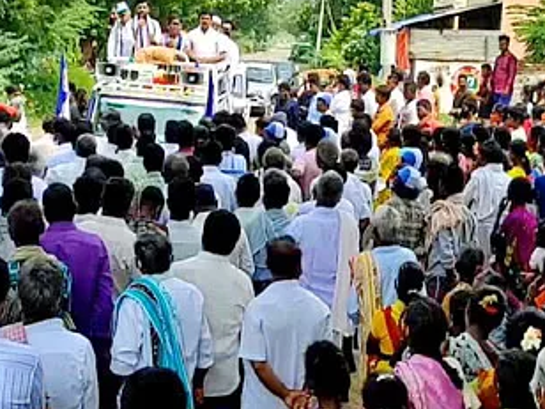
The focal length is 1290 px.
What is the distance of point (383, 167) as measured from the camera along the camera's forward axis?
12038mm

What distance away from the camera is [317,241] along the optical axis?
8070 millimetres

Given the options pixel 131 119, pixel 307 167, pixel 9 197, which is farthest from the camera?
pixel 131 119

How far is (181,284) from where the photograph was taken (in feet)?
20.1

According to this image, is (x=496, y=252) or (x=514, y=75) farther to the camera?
(x=514, y=75)

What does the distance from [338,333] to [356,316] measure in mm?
1119

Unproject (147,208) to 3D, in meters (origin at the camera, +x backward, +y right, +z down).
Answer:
(-7.44, -0.72, 0.02)

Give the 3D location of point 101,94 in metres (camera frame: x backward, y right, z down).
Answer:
(-16.59, -2.19, -1.41)

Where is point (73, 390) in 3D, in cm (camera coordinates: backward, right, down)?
(-500, -78, 72)

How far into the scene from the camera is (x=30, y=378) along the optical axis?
14.5ft

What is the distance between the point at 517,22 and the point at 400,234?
34781mm

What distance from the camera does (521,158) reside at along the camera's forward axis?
10358 millimetres

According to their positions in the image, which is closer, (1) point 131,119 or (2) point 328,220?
(2) point 328,220

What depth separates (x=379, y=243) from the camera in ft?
25.1

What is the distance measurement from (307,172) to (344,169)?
1.47 m

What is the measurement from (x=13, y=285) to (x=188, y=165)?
10.2 feet

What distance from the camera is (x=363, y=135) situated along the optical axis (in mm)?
11982

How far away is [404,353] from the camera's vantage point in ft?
19.6

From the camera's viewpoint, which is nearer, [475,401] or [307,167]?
[475,401]

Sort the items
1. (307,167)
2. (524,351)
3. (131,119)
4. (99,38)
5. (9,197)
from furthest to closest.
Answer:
(99,38) > (131,119) > (307,167) > (9,197) > (524,351)

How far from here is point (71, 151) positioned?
10.2 m

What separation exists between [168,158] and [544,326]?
3963 millimetres

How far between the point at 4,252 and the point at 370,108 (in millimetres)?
9858
